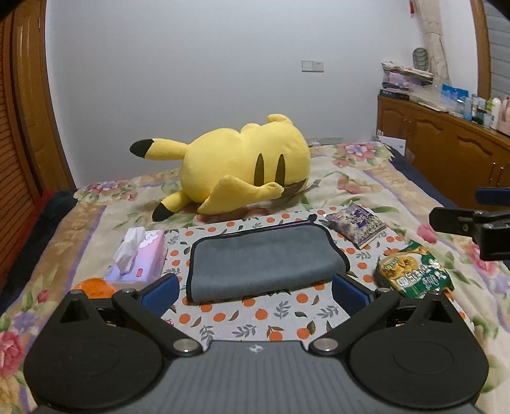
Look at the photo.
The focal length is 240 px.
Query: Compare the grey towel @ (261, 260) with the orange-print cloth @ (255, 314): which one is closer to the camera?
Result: the orange-print cloth
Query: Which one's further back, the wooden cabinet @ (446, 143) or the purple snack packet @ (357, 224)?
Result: the wooden cabinet
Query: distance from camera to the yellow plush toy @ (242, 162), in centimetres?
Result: 63.4 centimetres
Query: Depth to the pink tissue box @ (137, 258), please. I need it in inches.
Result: 16.3 inches
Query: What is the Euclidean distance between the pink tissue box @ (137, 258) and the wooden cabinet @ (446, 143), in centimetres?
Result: 160.6 centimetres
